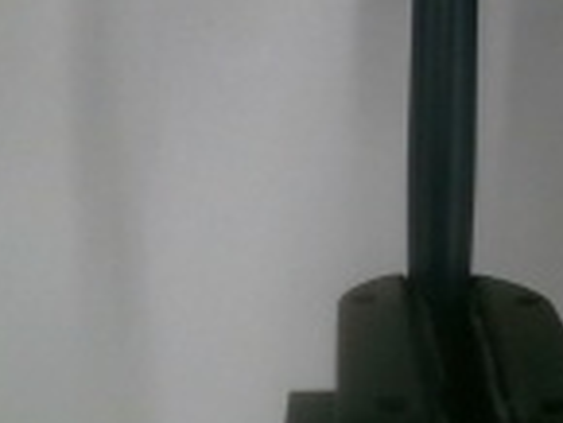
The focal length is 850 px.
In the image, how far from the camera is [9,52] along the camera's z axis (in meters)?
0.179

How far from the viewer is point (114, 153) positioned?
18.0cm

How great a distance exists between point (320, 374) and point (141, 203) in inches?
2.06

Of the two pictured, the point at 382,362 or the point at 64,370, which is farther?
the point at 64,370

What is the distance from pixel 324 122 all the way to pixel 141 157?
39mm

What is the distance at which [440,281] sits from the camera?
0.321ft

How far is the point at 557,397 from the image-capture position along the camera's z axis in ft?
0.253

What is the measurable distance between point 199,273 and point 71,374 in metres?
0.034

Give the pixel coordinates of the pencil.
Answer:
[440,64]

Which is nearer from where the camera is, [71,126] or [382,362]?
[382,362]

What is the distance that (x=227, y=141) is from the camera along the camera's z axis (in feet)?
0.592

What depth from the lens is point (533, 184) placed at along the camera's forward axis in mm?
182

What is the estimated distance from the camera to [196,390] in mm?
180

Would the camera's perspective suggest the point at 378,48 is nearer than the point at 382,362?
No

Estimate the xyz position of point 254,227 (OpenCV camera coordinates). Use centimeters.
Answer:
(-0.5, 0.4, 18.1)

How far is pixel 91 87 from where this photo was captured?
179mm

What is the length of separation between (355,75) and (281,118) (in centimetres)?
1.8

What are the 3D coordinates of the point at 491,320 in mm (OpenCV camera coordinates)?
(24, 12, 93)
